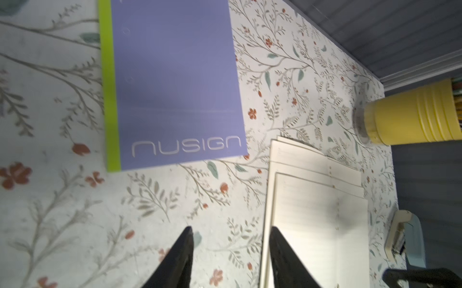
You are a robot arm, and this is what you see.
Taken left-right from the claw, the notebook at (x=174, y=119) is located 6.3 cm to the left.
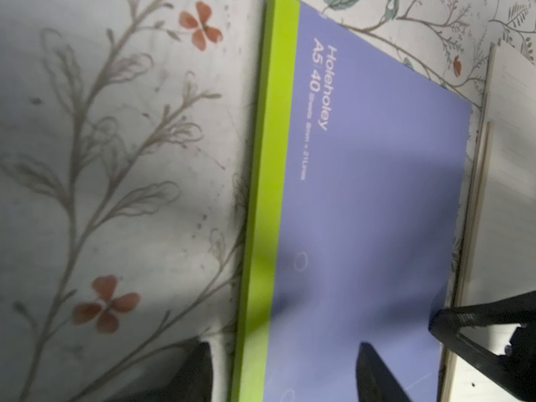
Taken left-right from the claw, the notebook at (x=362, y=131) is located 3.4 cm to the right.
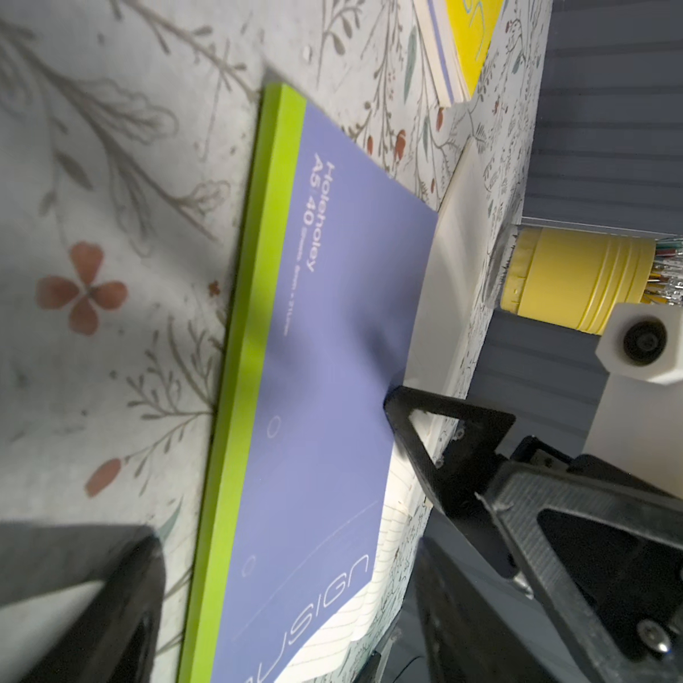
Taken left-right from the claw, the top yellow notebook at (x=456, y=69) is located 7.2 cm to the right.
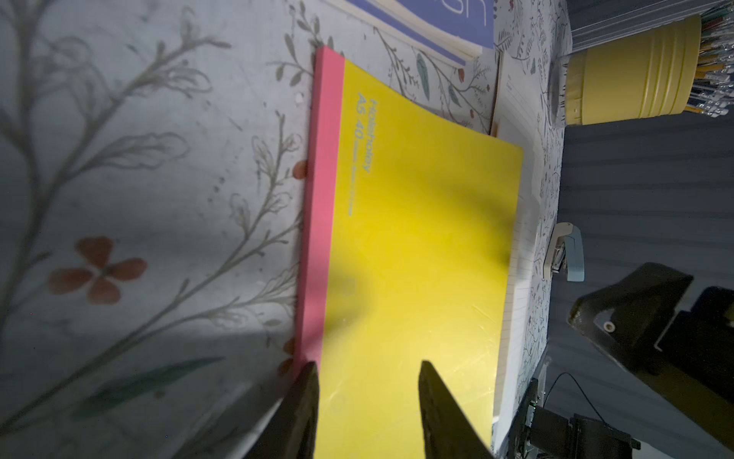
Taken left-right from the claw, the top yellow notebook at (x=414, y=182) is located 2.5 cm to the right.
